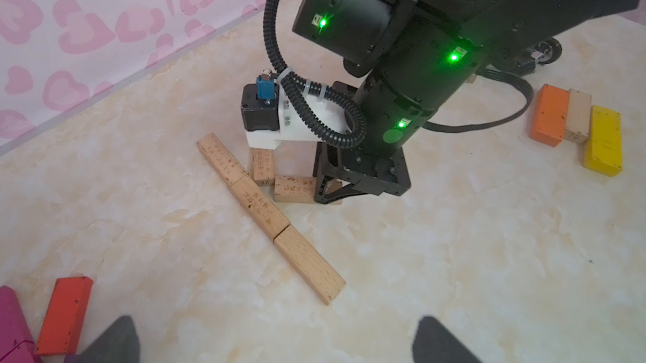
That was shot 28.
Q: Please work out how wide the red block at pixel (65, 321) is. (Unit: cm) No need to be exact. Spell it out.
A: three centimetres
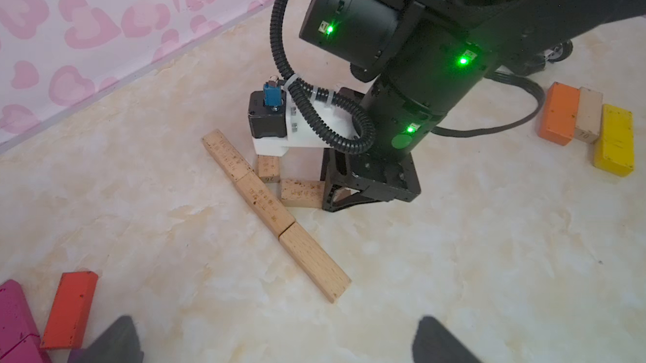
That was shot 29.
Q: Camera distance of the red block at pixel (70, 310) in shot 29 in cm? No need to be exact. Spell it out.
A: thirty centimetres
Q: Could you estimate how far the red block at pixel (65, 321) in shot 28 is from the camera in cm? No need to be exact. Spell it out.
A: twenty-nine centimetres
